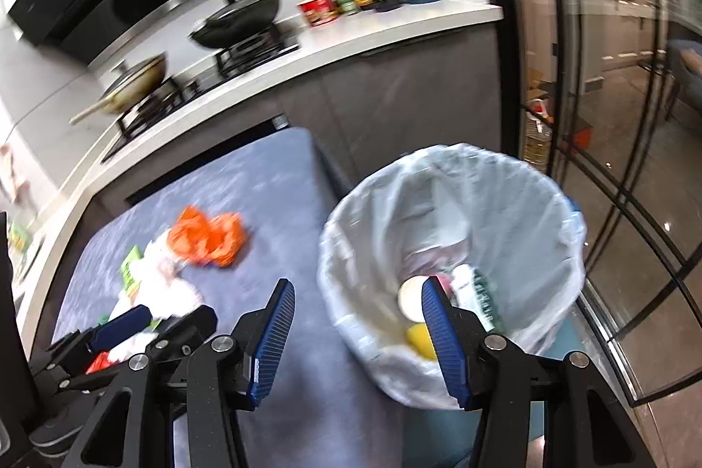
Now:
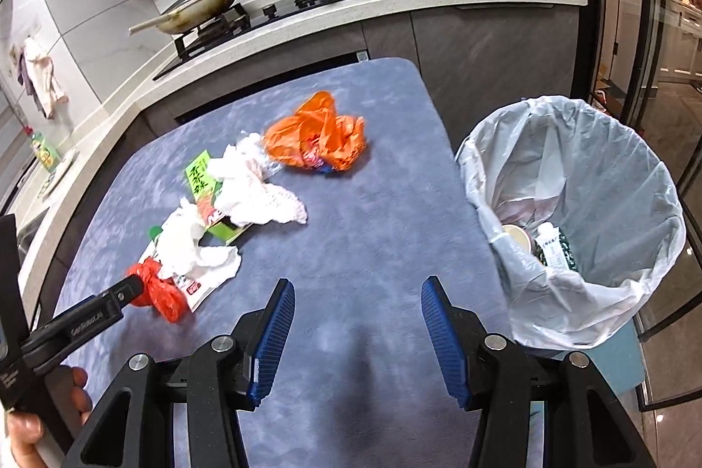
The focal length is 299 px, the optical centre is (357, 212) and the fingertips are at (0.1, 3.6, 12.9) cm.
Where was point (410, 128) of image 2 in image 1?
[286, 212]
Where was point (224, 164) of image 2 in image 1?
[140, 266]
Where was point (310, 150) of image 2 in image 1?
[198, 250]
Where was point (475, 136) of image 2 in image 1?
[338, 214]
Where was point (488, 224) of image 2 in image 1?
[332, 309]
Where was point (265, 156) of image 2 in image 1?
[173, 253]
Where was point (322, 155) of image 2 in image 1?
[205, 255]
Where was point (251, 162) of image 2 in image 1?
[163, 260]
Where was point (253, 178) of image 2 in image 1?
[160, 278]
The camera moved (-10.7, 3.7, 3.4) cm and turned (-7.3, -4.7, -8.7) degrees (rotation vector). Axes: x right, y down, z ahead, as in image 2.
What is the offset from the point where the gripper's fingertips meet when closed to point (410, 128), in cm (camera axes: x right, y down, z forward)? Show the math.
Same point in image 1: (286, 212)
Lens distortion: small
Corrected for the turn = (286, 212) rotated by (7.3, 4.7, 8.7) degrees = (315, 165)
Parallax in x = 315 - 410 = -95 px
Pixels from centre = 315 - 357 = -42 px
Depth = (focal length * move right - pixels from centre * move ahead) / parallax = (299 * (-10.7) - (-42) * 3.4) / (-95) = (-3199.3 - (-142.8)) / (-95) = -3056.5 / (-95) = 32.2 cm
Right of the camera ~ 5.9 cm
Down from the camera ~ -9.5 cm
Offset = (right, down, depth) - fingertips = (5.9, -9.5, 32.2) - (0.1, 3.6, 12.9) = (5.8, -13.1, 19.3) cm
Would the fingertips close on that exact spot? no
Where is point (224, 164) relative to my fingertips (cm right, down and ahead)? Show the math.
Same point in image 1: (140, 266)
Lens distortion: too large to triangulate
Estimated depth ~ 27.0 cm
Right of the camera ~ -13.1 cm
Down from the camera ~ -4.7 cm
Offset = (right, down, depth) - fingertips = (-13.1, -4.7, 27.0) - (0.1, 3.6, 12.9) = (-13.2, -8.3, 14.1) cm
Would the fingertips close on that exact spot? no
